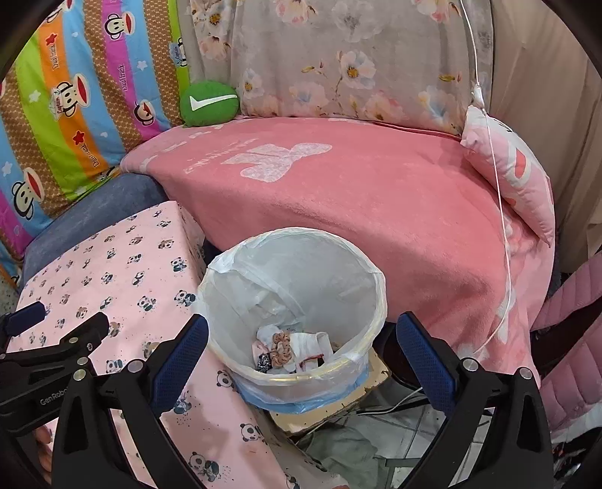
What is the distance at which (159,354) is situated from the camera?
7.3cm

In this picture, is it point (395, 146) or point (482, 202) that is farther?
point (395, 146)

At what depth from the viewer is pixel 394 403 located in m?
0.738

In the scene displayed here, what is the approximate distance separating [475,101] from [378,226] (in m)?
0.707

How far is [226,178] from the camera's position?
0.492 m

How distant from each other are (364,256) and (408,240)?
0.075m

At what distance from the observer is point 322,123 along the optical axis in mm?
827

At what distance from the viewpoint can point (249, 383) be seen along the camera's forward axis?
213 millimetres

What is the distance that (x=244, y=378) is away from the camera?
21.3 centimetres

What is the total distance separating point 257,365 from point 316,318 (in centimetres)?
15.9

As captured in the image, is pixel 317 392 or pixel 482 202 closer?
pixel 317 392

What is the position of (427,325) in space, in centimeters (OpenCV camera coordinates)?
(22.6, 13.0, 36.3)

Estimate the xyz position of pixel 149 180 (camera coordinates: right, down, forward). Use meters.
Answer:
(-0.594, -0.282, 0.731)

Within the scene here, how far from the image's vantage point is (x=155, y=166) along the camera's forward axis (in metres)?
0.689

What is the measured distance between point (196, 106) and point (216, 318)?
1.235m

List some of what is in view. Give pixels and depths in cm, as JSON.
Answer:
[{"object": "lined trash bin", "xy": [361, 263], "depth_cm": 32.4}, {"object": "pink blanket", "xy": [358, 196], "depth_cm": 40.5}]

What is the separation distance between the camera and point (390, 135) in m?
0.687

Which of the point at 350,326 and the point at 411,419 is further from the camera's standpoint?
the point at 411,419
